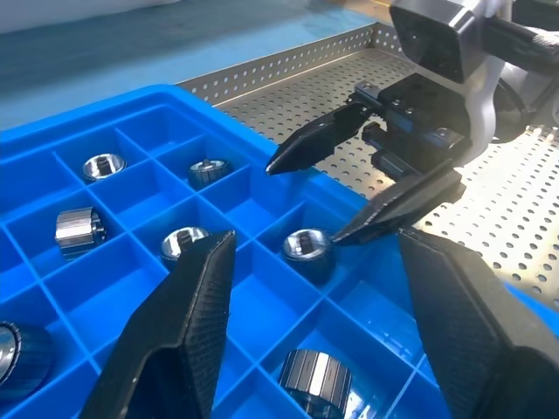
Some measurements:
Q: What's the camera depth reading for the point at [436, 149]?
(a) 10.2 cm
(b) 18.2 cm
A: b
Q: Say the depth of the point at [260, 195].
(a) 58.4 cm
(b) 27.2 cm
A: b
Q: Where along the depth axis is the point at [327, 357], counting from the camera?
(a) 31.5 cm
(b) 17.1 cm
(c) 9.3 cm
A: b
Q: Estimate the camera's range to the point at [426, 60].
(a) 17.2 cm
(b) 4.5 cm
(c) 7.0 cm
(d) 11.0 cm
A: a
Q: Looking at this photo, what's the depth of the point at [17, 228]?
(a) 11.6 cm
(b) 41.2 cm
(c) 21.9 cm
A: c
Q: Calculate the distance from the point at [436, 149] to the point at [18, 270].
(a) 51.9 cm
(b) 13.8 cm
(c) 7.1 cm
(d) 26.8 cm
A: d
Q: Determine whether the point at [444, 374] is positioned at a distance of less than 10 cm from the camera.
(a) Yes
(b) No
A: a
Q: Please report the distance between the lens and the point at [18, 270].
(a) 46.7 cm
(b) 22.2 cm
(c) 206.6 cm
(d) 98.3 cm
A: b
